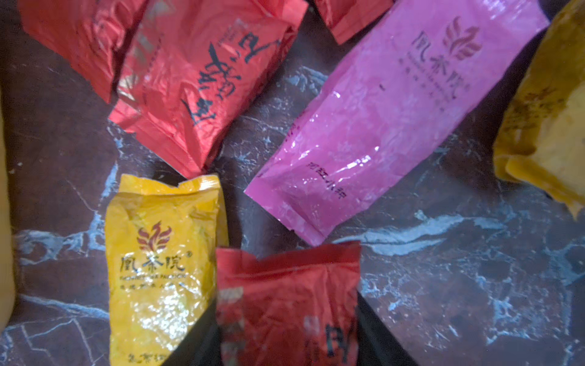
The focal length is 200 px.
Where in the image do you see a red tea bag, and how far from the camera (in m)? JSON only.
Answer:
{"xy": [287, 278], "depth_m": 0.071}

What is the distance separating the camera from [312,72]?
12.0cm

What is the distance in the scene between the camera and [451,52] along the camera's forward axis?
8.2 cm

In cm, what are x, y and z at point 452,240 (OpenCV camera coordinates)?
(10.7, 3.6, 13.3)

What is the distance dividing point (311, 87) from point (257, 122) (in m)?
0.037

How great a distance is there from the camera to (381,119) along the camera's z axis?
0.089 m

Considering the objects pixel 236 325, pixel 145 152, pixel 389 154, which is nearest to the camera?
pixel 236 325

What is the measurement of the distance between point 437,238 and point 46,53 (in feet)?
0.839

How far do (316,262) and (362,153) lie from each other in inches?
1.98

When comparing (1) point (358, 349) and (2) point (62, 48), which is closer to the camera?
(1) point (358, 349)

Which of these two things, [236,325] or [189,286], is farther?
[189,286]

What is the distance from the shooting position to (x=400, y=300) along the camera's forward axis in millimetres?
136

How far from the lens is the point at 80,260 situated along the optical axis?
13.0 cm

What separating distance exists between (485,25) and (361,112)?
0.178 feet

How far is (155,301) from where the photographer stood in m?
0.098

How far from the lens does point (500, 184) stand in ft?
0.422

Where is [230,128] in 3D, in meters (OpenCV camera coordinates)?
(-0.034, -0.028, 0.123)

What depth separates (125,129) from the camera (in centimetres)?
10.4
